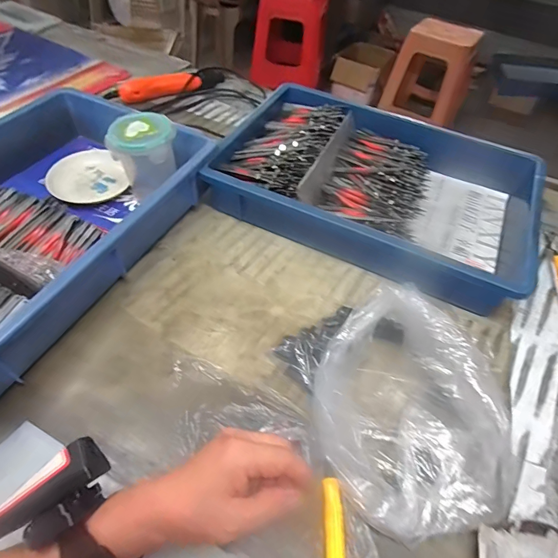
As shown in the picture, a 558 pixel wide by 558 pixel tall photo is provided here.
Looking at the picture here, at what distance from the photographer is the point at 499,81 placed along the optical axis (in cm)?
199.0

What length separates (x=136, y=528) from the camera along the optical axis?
246 millimetres

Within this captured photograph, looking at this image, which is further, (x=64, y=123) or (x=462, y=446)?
(x=64, y=123)

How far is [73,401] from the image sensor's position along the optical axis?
368 mm

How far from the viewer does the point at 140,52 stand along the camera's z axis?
88.6 cm

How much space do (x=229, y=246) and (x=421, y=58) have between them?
1.907 m

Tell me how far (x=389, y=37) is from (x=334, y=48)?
20.11 inches

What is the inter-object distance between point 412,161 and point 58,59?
78.6 centimetres

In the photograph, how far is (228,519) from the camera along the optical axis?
0.245 metres

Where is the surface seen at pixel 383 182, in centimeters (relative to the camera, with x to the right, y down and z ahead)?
(14.3, -13.2, 51.3)

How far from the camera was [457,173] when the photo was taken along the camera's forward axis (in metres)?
0.628

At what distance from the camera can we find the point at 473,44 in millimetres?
1602

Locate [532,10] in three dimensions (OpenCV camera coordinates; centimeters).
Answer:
(119.9, -126.9, 176.8)

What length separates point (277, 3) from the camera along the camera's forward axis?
1696 mm

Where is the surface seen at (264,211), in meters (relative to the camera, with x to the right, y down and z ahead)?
(-0.019, -0.094, 0.517)

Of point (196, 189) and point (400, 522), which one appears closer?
point (400, 522)

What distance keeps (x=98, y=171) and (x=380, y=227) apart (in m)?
0.424

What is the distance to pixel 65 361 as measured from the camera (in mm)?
390

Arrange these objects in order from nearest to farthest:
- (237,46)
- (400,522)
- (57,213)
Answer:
(400,522) < (57,213) < (237,46)

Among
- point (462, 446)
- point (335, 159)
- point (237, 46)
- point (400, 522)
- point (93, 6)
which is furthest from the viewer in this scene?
point (237, 46)

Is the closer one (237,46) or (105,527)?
(105,527)

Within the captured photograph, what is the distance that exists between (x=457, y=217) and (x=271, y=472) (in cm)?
47.4

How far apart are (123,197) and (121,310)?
19.6 centimetres
